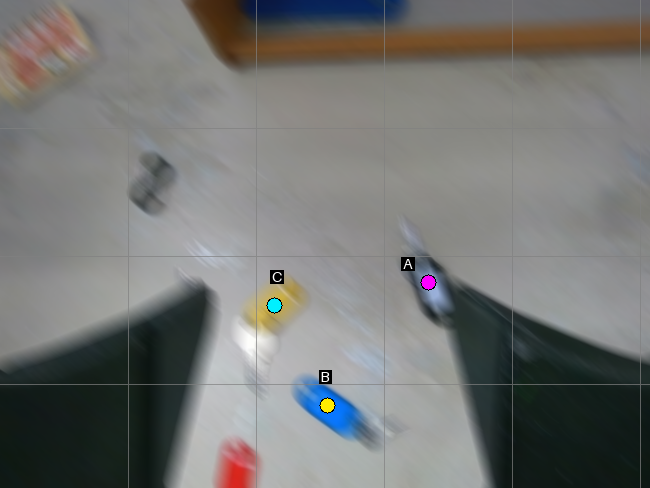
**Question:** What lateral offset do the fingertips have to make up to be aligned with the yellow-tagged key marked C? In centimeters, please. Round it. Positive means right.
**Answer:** -4

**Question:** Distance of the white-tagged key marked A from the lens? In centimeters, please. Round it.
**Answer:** 29

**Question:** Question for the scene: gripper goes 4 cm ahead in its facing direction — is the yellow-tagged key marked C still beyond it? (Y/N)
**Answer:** Y

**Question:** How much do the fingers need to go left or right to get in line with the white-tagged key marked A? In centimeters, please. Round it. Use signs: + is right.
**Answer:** 7

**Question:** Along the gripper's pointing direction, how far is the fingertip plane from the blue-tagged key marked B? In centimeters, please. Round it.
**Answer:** 1

